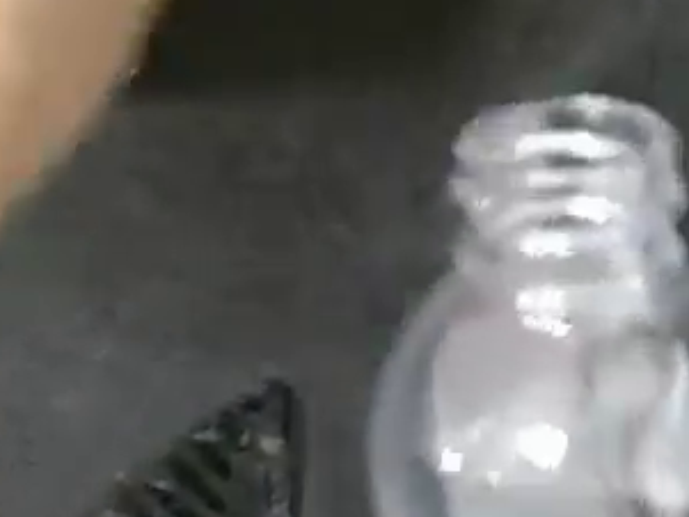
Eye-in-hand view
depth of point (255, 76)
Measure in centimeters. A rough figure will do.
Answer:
12 centimeters.
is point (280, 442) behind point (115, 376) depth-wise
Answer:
No.
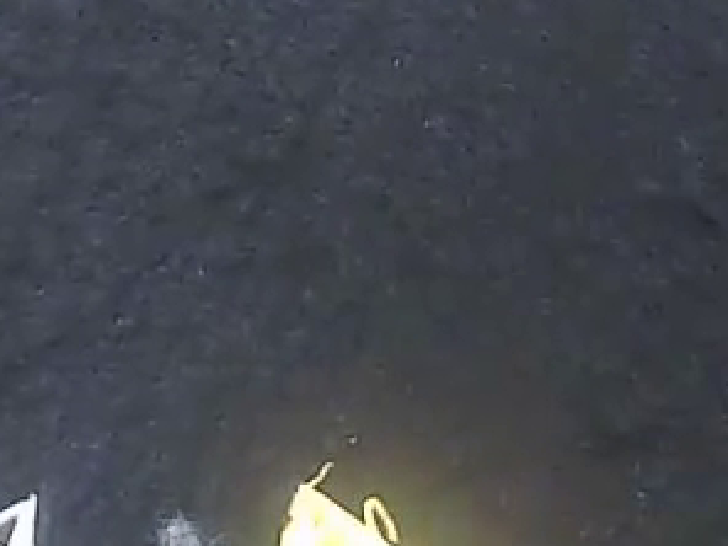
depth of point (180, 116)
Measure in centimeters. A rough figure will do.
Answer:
21 centimeters.
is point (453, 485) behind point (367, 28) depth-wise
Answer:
No.
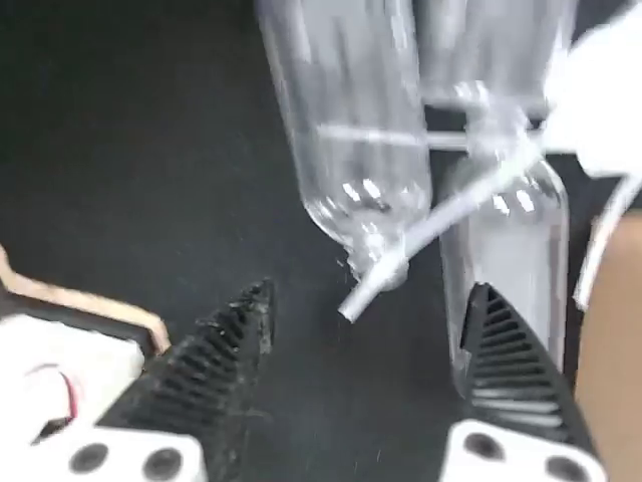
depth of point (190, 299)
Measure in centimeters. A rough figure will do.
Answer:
21 centimeters.
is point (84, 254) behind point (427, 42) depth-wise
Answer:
Yes.
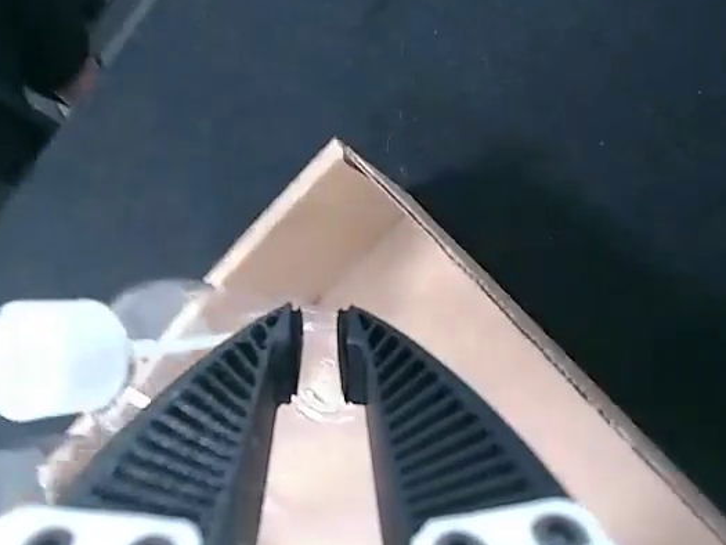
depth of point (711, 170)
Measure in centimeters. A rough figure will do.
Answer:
18 centimeters.
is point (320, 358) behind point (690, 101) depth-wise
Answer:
Yes.
